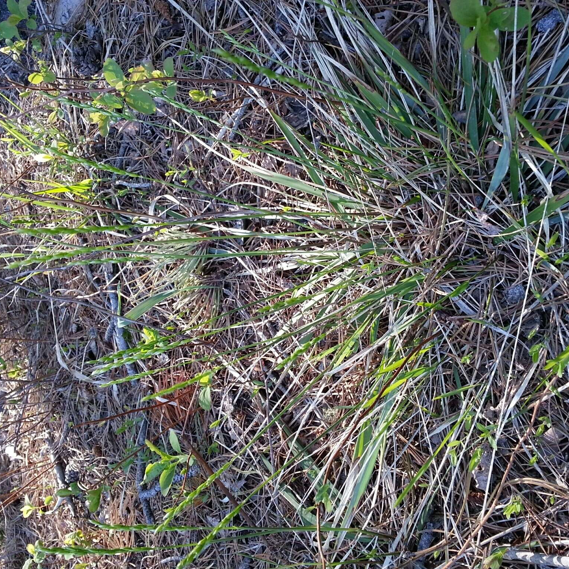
Q: Distance of the small green leaf at (568,353) from camera < 170mm? Write 1 for yes and 0 for no.
A: 0
Q: Report the depth value at the twig at (142,415). Give it in mm. A rough figure will do.
A: roughly 675mm
Q: Estimate the camera's range to the spot at (420,78). Give it in mm. A rough figure will do.
A: roughly 497mm
Q: Is the spot at (554,86) located more distant from the camera compared to the broad green leaf at (149,304)? Write 1 for yes and 0 for no.
A: 0
Q: Let me know the depth of the spot at (122,32). Give it in mm. A rough figure will do.
A: roughly 655mm
Q: What's the range from the camera to the spot at (233,313), in mm? A rough figure will do.
A: roughly 640mm
Q: Calculate the distance from the twig at (142,415) to the small green leaf at (568,353). Give it in mm. A rough figure will do.
A: roughly 464mm
